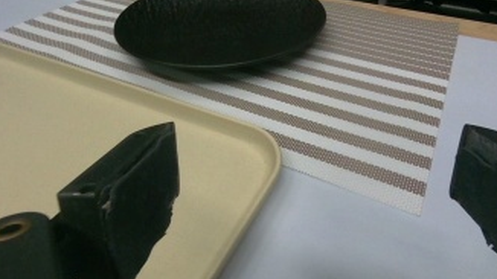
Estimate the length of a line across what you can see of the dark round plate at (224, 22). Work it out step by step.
Physical span ≈ 20.1 cm
Edges: (116, 23), (323, 23)
Span in the image = 323 − 116 = 207 px
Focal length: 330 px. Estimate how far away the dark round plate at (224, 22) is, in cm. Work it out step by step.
Depth = focal length × physical span ÷ span in the image = 330 × 20.1 ÷ 207 = 32.0 cm
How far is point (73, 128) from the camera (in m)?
0.234
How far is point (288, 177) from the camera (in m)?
0.205
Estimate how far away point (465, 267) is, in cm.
16.1
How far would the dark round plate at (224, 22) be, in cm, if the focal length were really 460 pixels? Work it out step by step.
Depth = focal length × physical span ÷ span in the image = 460 × 20.1 ÷ 207 = 44.7 cm
